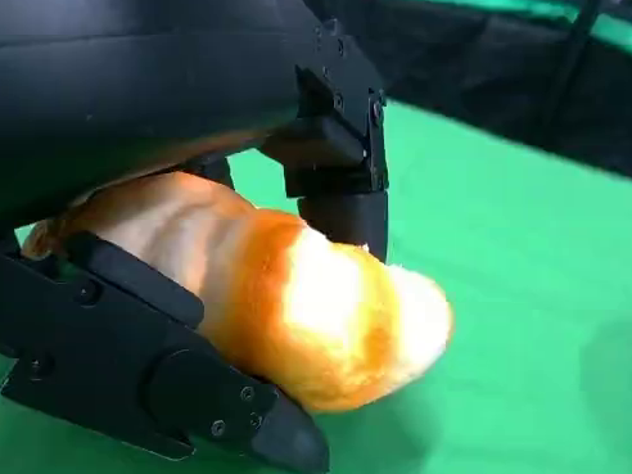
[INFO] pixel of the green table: x=535, y=377
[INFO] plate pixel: no plate in this image
